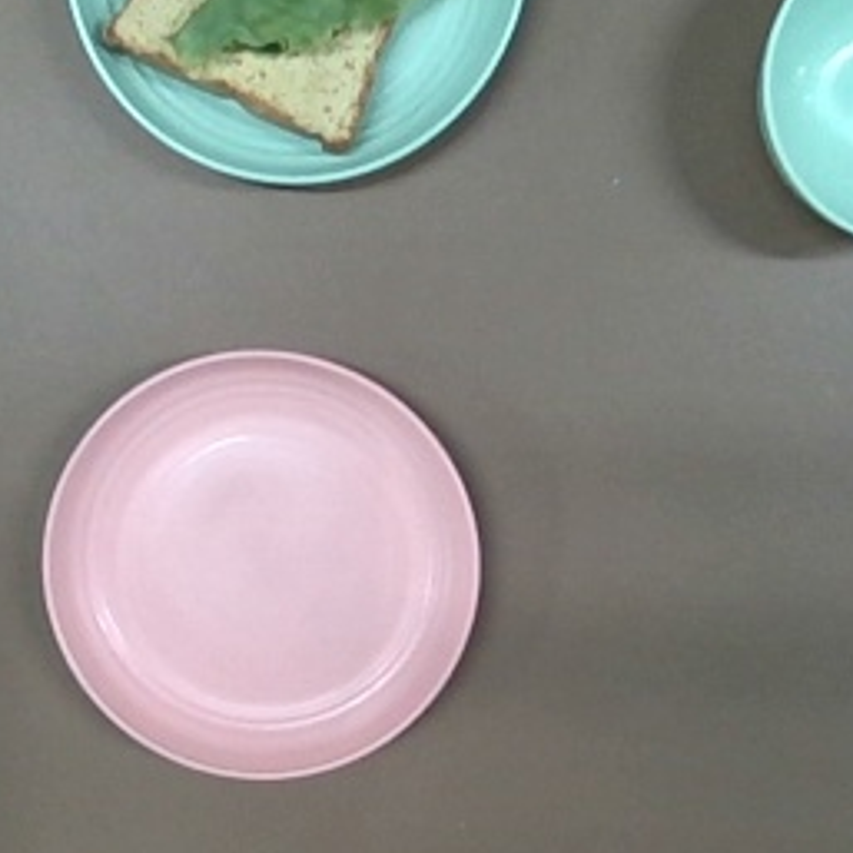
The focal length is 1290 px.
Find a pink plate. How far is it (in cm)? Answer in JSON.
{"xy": [263, 565], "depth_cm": 60.5}
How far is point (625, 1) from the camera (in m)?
0.562
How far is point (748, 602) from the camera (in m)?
0.600
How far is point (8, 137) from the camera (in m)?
0.580
